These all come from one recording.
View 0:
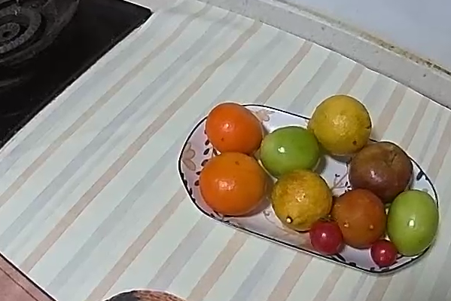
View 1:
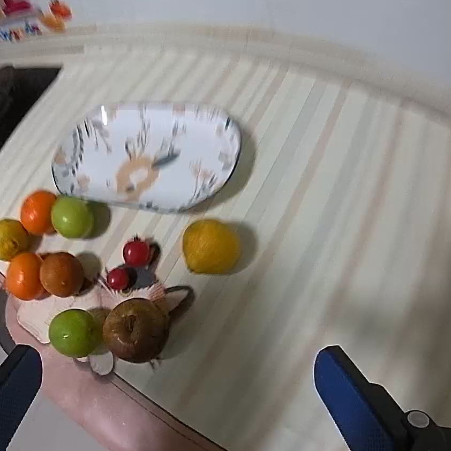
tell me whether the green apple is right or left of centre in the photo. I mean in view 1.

Left.

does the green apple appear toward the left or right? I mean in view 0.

Right.

